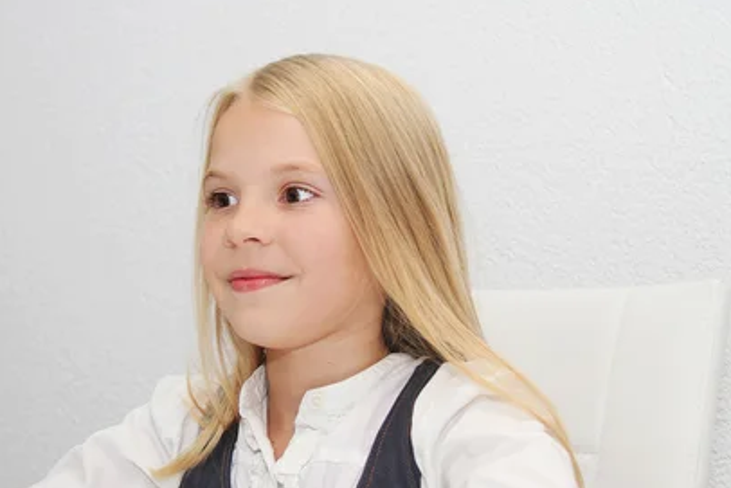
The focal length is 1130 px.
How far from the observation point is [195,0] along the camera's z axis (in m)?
1.57

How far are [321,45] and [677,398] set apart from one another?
780 mm

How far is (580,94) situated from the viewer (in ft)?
4.28

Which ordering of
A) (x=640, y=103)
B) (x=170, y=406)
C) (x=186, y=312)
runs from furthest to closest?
(x=186, y=312)
(x=640, y=103)
(x=170, y=406)

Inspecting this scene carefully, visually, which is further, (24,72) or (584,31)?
(24,72)

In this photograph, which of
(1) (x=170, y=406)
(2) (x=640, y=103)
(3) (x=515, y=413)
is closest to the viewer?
(3) (x=515, y=413)

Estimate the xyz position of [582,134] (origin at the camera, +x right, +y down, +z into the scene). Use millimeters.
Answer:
(244, -124, 1300)

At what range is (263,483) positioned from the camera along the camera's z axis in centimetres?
89

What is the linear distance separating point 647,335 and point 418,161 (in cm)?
22

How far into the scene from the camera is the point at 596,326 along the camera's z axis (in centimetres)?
93

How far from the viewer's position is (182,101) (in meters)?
1.57

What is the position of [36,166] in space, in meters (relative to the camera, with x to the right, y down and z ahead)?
(-0.50, -0.12, 1.69)

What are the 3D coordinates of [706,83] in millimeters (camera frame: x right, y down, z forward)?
(365, -172, 1244)

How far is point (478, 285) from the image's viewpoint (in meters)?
1.36

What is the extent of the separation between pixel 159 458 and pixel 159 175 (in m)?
0.69

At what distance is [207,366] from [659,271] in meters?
0.54

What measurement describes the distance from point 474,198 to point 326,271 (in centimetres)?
53

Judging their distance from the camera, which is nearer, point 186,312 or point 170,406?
point 170,406

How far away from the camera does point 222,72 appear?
5.06 feet

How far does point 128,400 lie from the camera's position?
1.60 m

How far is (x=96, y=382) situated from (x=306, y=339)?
0.84 meters

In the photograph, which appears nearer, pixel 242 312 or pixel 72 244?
pixel 242 312

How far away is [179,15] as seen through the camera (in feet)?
5.19
